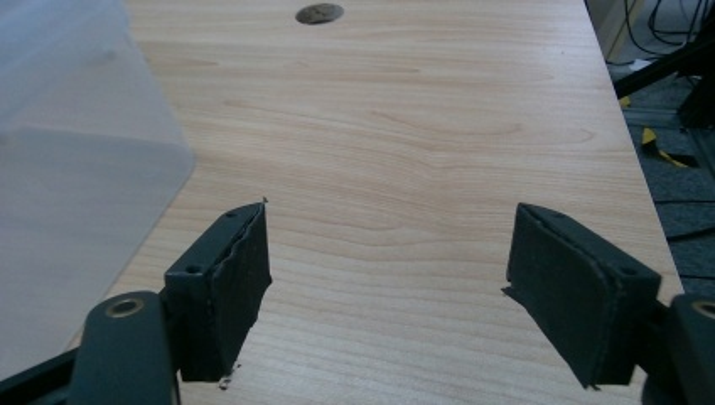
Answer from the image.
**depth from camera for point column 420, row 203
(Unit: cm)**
20.1 centimetres

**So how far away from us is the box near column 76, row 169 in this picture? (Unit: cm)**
15.7 centimetres

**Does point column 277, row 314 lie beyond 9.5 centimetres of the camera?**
Yep

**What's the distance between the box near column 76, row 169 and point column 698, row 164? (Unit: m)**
1.414 metres

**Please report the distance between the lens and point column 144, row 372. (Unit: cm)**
5.0 centimetres

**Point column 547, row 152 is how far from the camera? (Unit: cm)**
21.7 centimetres

